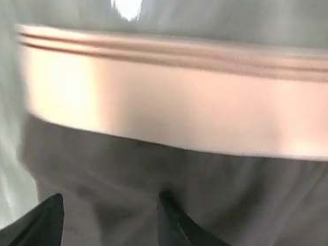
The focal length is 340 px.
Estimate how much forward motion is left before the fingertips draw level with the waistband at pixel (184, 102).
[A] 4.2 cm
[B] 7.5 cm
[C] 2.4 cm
C
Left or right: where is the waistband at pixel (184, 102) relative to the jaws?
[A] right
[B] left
A
